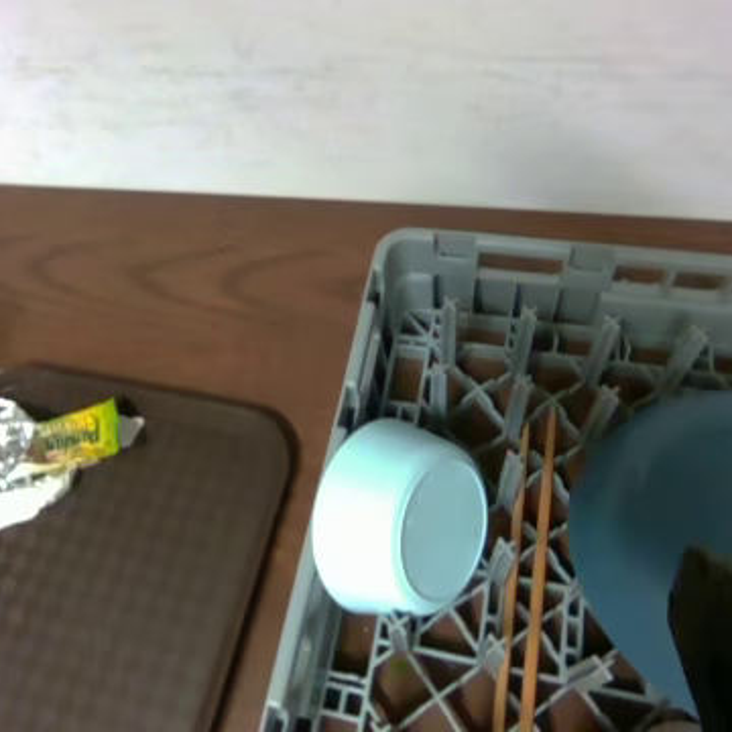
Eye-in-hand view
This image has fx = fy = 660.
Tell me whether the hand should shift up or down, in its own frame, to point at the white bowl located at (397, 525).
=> down
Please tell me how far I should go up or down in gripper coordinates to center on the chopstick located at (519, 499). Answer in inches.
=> 7.9 in down
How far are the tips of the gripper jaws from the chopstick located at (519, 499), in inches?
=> 15.1 in
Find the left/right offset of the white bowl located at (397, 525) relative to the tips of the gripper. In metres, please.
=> 0.032 m to the right
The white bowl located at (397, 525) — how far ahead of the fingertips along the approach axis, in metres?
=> 0.213 m
